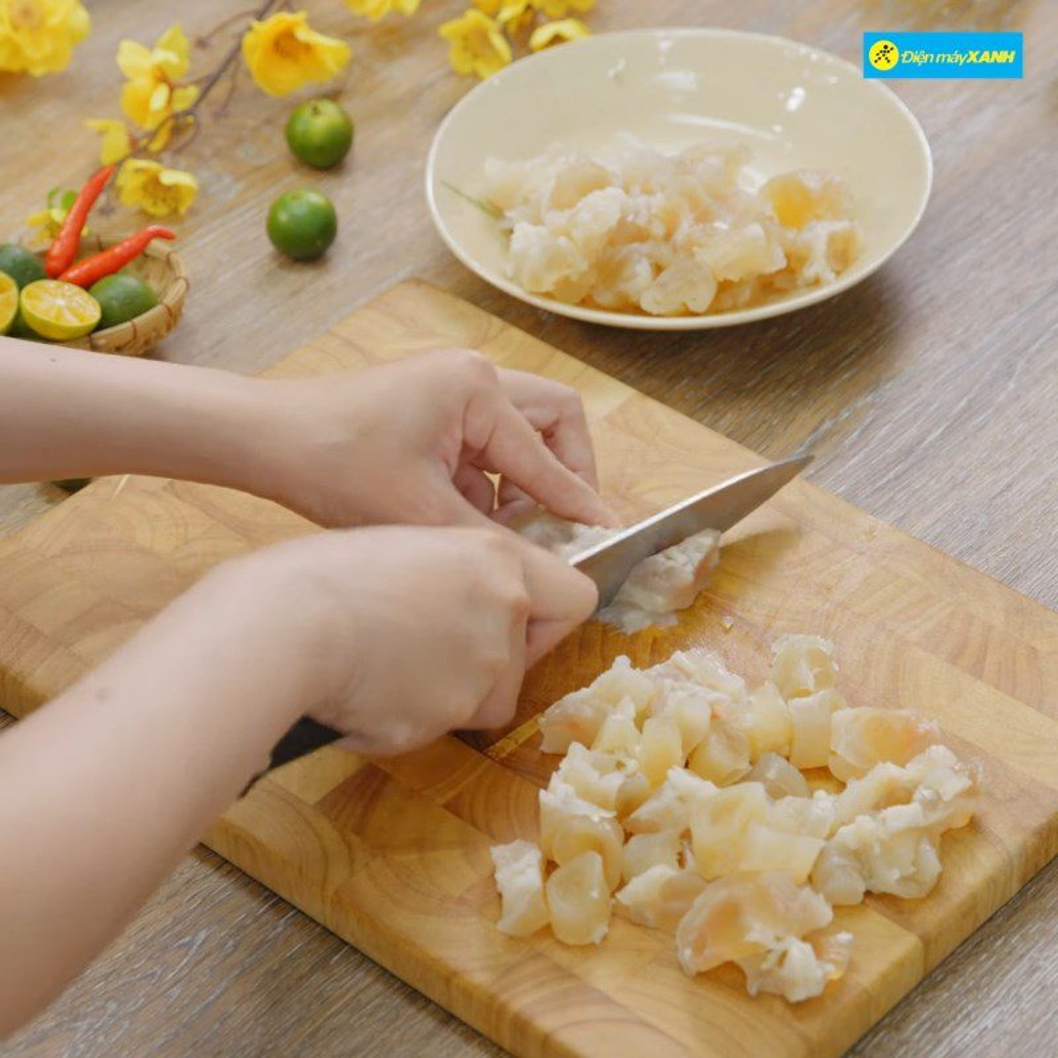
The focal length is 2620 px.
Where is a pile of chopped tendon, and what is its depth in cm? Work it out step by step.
Location: (730, 813)
Edges: (492, 853), (976, 790)
Apparent span = sqrt((976 - 492)**2 + (853 - 790)**2) = 488 px
Physical span ~ 17.6 cm
Distance from the camera = focal length * physical span / apparent span = 2620 * 17.6 / 488 = 94.5 cm
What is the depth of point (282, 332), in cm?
123.6
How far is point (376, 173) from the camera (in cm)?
133.6
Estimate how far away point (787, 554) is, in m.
1.063
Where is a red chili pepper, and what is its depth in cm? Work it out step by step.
Location: (114, 255)
Edges: (65, 282), (168, 228)
Apparent span = sqrt((168 - 65)**2 + (282 - 228)**2) = 116 px
Physical span ~ 5.4 cm
Distance from the camera = focal length * physical span / apparent span = 2620 * 5.4 / 116 = 122.0 cm
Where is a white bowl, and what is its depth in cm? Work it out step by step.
Location: (676, 117)
Edges: (434, 140), (922, 136)
Apparent span = sqrt((922 - 434)**2 + (140 - 136)**2) = 488 px
Physical span ~ 24.3 cm
Distance from the camera = focal length * physical span / apparent span = 2620 * 24.3 / 488 = 130.5 cm
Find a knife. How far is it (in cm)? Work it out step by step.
Location: (612, 562)
Edges: (247, 788), (807, 455)
Apparent span = sqrt((807 - 247)**2 + (788 - 455)**2) = 652 px
Physical span ~ 25.9 cm
Distance from the camera = focal length * physical span / apparent span = 2620 * 25.9 / 652 = 104.1 cm
